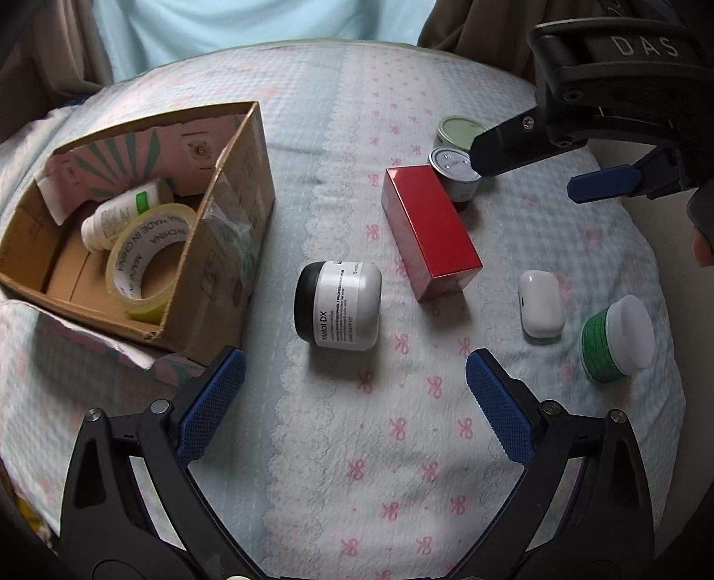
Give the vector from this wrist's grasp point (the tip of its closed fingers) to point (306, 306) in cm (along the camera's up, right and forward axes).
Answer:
(1.6, -2.8, 2.1)

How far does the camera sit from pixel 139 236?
0.175m

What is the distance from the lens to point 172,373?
117 mm

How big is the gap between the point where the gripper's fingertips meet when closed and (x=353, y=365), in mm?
53

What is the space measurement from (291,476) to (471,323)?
0.168 meters

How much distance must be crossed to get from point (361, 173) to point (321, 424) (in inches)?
8.71

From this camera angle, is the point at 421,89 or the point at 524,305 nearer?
the point at 524,305

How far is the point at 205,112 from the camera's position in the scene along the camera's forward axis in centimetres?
15.8

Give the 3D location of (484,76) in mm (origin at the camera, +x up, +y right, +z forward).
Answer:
(409, 263, 418)

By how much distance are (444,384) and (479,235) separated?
0.446 ft

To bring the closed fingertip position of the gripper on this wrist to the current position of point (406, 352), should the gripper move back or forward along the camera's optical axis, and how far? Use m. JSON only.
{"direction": "forward", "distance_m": 0.052}

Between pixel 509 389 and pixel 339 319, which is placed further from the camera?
pixel 339 319

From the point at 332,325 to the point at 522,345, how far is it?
0.498 ft

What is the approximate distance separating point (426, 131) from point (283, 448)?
1.153 ft

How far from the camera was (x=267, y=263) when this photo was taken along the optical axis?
8.35 inches

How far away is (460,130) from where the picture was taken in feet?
0.818

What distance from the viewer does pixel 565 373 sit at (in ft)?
0.561

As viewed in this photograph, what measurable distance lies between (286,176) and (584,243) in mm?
335

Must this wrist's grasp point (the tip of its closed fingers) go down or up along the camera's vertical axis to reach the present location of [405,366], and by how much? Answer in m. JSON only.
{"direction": "down", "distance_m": 0.028}

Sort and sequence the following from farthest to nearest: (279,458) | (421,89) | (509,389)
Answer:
1. (421,89)
2. (279,458)
3. (509,389)

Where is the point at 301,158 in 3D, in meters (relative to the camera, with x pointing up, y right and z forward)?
(0.119, -0.058, 0.264)

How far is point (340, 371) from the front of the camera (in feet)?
0.572

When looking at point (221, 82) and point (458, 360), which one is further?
point (221, 82)

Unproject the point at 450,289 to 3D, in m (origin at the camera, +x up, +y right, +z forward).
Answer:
(-0.012, 0.069, 0.196)

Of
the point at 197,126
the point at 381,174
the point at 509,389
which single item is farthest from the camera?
the point at 381,174

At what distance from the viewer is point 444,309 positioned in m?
0.199

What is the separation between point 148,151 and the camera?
17.8cm
